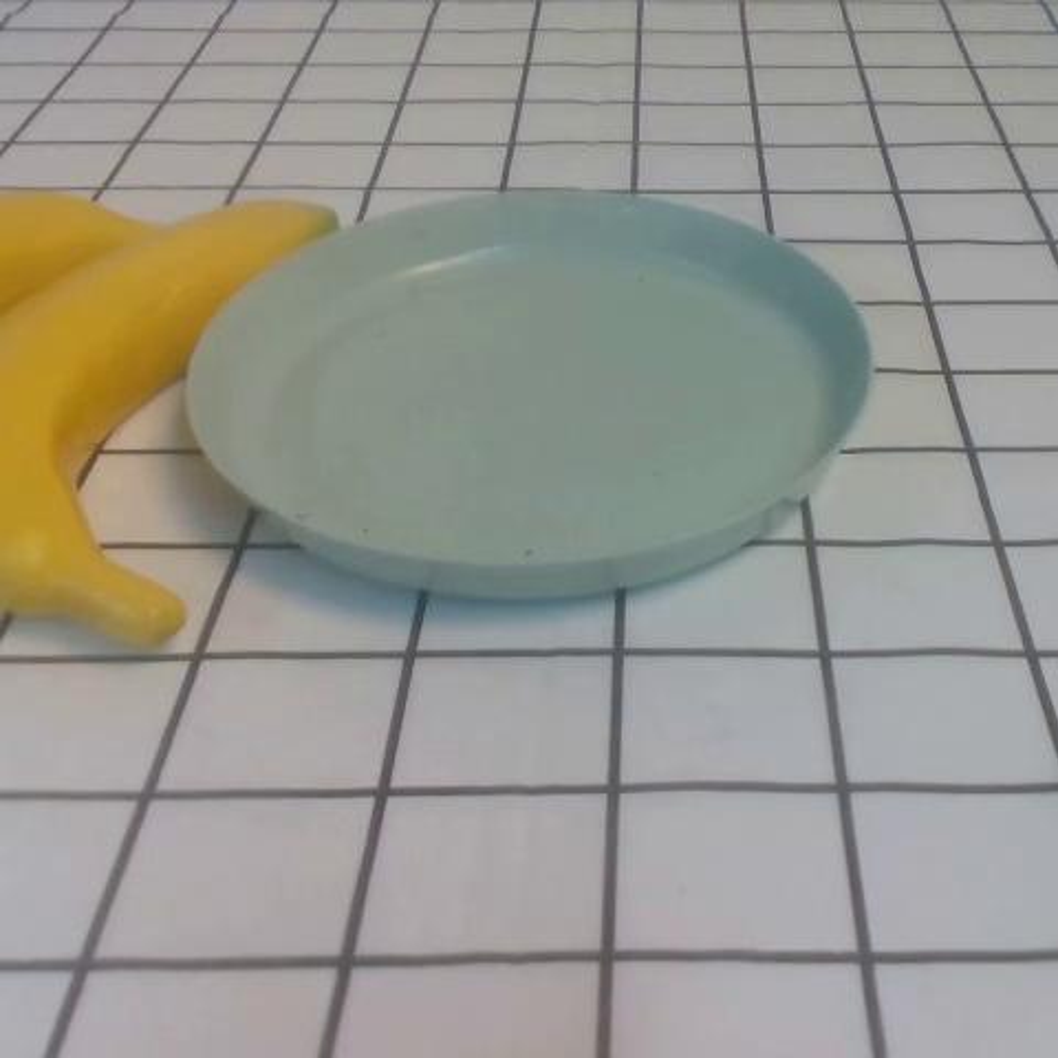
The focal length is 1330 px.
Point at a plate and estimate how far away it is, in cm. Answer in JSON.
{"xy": [525, 395], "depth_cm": 39.0}
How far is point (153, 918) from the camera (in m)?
0.258
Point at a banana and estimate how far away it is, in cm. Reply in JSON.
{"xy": [111, 331], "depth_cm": 36.6}
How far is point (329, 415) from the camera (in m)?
0.380
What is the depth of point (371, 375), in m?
0.396
